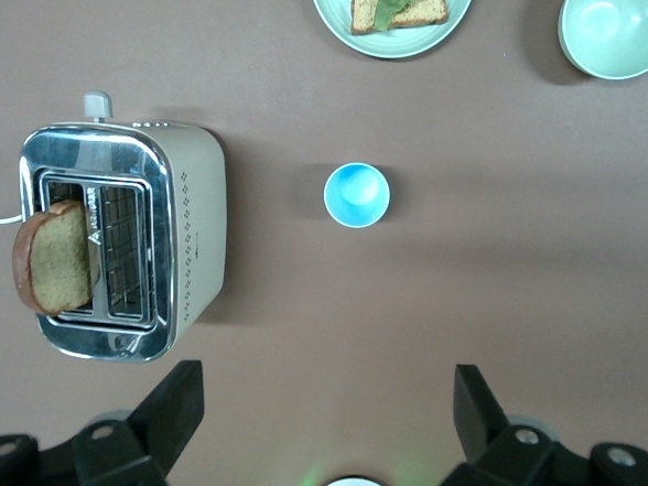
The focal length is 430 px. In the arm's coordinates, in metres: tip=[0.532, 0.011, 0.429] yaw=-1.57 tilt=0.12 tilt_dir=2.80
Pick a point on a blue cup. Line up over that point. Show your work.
Blue cup: pixel (356, 191)
Where the gripper would land: (360, 212)
Offset right in the image ≈ -0.006 m
Offset up in the image ≈ 0.026 m
Image right, in the arm's axes = (cos(yaw), sin(yaw)) = (cos(-1.57), sin(-1.57)) = (0.001, -1.000)
Image up, in the arm's axes = (-sin(yaw), cos(yaw)) = (1.000, 0.001)
Move = offset right × image right + offset up × image up = -0.006 × (0.001, -1.000) + 0.026 × (1.000, 0.001) = (0.026, 0.006) m
Target = tip + move = (0.532, 0.011) + (0.026, 0.006) = (0.558, 0.017) m
Length of the move = √(0.026² + 0.006²) = 0.027 m
Lined up to begin with (within 0.02 m)? 0.027 ≥ 0.02, so no
